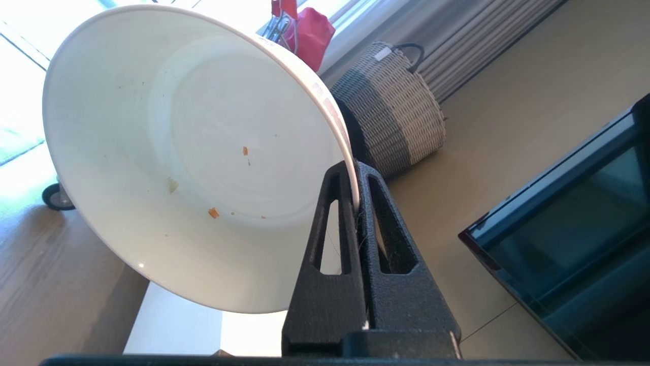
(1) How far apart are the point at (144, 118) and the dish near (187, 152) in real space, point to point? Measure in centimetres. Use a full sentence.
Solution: The distance from the point at (144, 118) to the dish near (187, 152) is 2.9 centimeters.
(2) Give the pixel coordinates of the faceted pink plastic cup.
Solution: I don't see any faceted pink plastic cup in this image.
